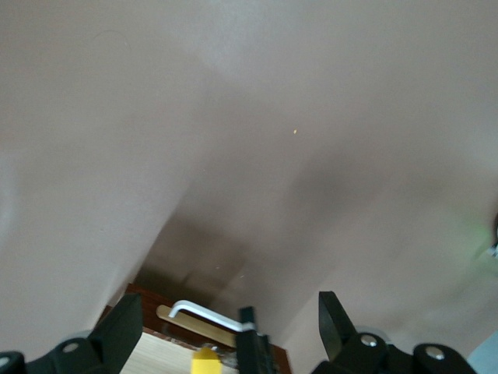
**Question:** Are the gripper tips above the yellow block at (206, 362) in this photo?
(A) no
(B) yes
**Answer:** B

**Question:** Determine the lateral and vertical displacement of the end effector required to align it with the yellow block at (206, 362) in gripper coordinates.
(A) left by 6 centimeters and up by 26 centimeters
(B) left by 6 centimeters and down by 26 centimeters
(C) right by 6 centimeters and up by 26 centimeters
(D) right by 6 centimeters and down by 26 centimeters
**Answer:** B

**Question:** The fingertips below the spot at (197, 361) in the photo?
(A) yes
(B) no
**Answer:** B

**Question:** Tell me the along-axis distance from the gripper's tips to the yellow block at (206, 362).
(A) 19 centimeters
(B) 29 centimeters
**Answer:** B

